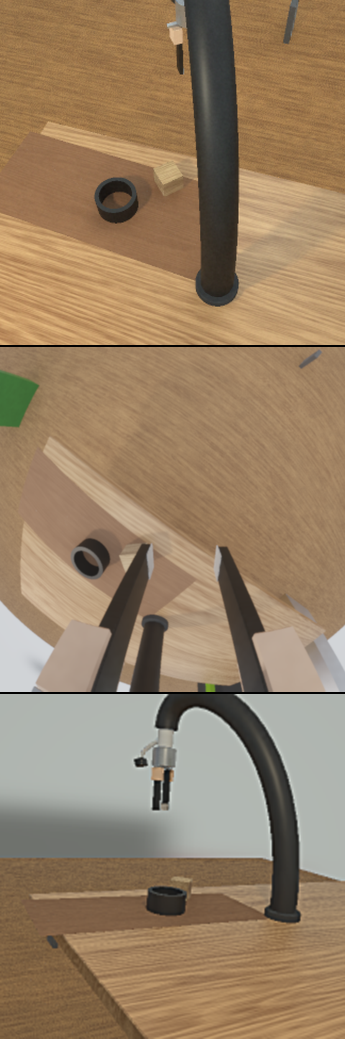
In this image, the depth of the point at (265, 520) is roughly 1123 millimetres.
Measured from the camera, the point at (42, 604) is 558 millimetres away.
As the crow flies, the point at (42, 604) to the point at (142, 435) is 1134 millimetres.
The point at (164, 427) appears at a camera distance of 984 millimetres.
The vector from the point at (208, 440) to the point at (164, 427) has a length of 298 millimetres.
From the lens, the point at (234, 370) is about 786 millimetres away.
The point at (208, 440) sits 987 millimetres from the camera.
